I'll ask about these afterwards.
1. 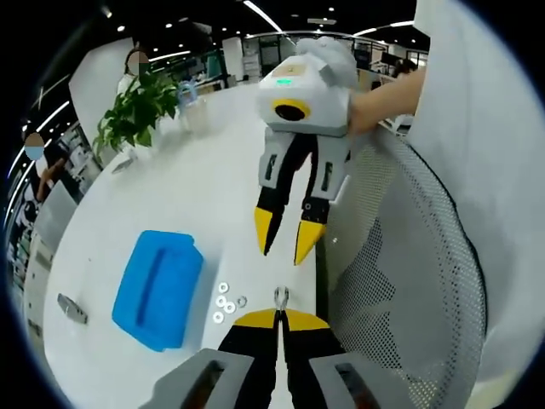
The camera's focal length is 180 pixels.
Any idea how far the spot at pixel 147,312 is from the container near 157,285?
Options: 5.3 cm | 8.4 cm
5.3 cm
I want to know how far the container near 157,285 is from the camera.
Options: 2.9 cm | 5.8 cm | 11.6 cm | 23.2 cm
23.2 cm
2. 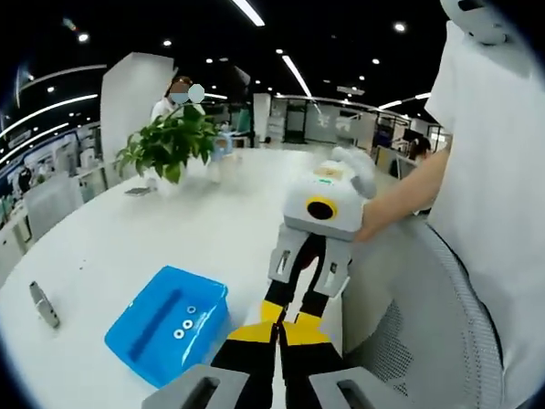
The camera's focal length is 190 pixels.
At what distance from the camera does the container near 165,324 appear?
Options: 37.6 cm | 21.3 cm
21.3 cm
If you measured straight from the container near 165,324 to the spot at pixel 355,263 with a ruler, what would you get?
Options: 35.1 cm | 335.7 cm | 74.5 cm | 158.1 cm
35.1 cm
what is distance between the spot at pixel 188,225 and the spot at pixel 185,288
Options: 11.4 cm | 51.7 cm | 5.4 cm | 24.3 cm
24.3 cm
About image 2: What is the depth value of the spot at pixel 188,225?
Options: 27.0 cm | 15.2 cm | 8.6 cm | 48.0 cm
48.0 cm
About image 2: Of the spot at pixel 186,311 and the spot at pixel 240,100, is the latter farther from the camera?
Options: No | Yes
Yes
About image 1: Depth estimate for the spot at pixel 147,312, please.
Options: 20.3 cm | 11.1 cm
20.3 cm
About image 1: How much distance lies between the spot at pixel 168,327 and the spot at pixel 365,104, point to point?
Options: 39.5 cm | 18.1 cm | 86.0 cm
39.5 cm
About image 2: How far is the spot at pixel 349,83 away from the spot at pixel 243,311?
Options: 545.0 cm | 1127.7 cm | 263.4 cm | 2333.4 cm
545.0 cm
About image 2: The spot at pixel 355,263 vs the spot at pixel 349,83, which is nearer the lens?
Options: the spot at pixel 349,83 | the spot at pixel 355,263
the spot at pixel 355,263
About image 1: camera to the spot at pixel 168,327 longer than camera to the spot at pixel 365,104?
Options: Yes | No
Yes
